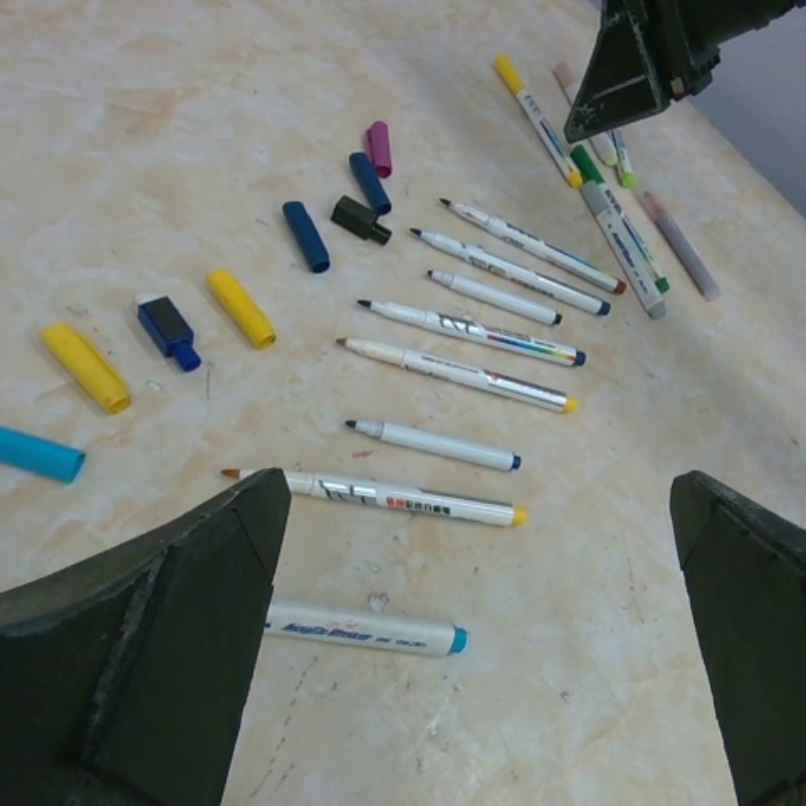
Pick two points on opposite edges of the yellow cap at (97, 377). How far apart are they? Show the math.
True span ≈ 4.3 cm
Opposite edges: (50, 326), (124, 407)
Span in the image = sqrt((124 - 50)^2 + (407 - 326)^2) = 110 px
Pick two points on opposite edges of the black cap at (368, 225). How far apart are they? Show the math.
True span ≈ 3.3 cm
Opposite edges: (336, 206), (388, 237)
Span in the image = sqrt((388 - 336)^2 + (237 - 206)^2) = 61 px
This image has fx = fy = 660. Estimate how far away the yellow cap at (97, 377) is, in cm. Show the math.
Distance from the camera = focal length * true span / span in the image = 660 * 4.3 / 110 = 25.8 cm
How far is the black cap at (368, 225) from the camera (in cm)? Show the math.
Distance from the camera = focal length * true span / span in the image = 660 * 3.3 / 61 = 35.7 cm
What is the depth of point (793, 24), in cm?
63.4
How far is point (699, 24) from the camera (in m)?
0.394
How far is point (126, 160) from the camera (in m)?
0.329
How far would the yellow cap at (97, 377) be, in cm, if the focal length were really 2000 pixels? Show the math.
Distance from the camera = focal length * true span / span in the image = 2000 * 4.3 / 110 = 78.2 cm
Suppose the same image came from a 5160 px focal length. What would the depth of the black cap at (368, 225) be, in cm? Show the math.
Distance from the camera = focal length * true span / span in the image = 5160 * 3.3 / 61 = 279.1 cm
